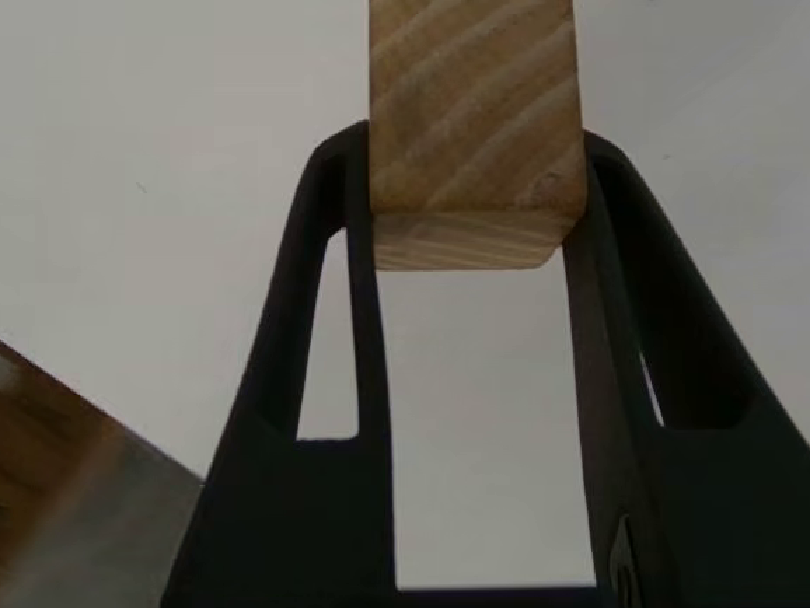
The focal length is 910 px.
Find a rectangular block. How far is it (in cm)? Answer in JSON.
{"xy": [475, 100], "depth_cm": 11.0}
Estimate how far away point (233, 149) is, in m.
0.358
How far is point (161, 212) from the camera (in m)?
0.386
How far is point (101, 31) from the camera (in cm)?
35.0
